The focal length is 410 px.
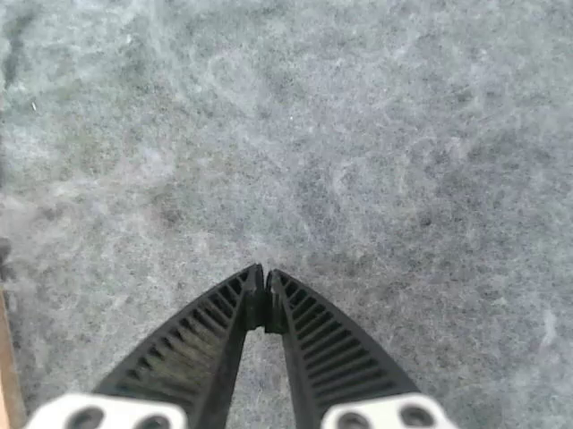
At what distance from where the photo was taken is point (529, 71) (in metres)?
0.16

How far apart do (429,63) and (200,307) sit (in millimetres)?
127

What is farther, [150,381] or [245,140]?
[245,140]

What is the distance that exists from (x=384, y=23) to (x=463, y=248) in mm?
94

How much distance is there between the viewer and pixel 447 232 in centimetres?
14.8

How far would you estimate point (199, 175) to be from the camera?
0.15 metres

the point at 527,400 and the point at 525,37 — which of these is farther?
the point at 525,37

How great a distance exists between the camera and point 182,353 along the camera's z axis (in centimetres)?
9.2

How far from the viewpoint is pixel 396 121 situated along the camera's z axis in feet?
0.51

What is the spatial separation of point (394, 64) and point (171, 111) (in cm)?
8.9

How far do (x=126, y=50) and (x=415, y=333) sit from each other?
0.500 ft

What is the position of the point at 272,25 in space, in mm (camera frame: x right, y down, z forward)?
(-4, -75, 164)

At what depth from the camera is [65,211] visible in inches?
5.86

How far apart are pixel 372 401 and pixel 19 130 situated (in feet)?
0.51

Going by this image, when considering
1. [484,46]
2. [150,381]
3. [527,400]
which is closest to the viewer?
[150,381]

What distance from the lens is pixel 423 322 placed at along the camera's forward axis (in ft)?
0.47

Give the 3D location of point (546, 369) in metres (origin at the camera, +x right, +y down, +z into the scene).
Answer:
(0.091, 0.055, 0.139)

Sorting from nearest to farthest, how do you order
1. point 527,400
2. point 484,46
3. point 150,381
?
point 150,381
point 527,400
point 484,46

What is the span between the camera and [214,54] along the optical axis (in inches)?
6.35

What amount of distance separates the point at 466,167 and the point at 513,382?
7.7 cm

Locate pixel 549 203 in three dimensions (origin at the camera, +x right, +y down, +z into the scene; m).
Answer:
(0.098, -0.003, 0.150)

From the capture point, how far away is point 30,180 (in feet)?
0.49
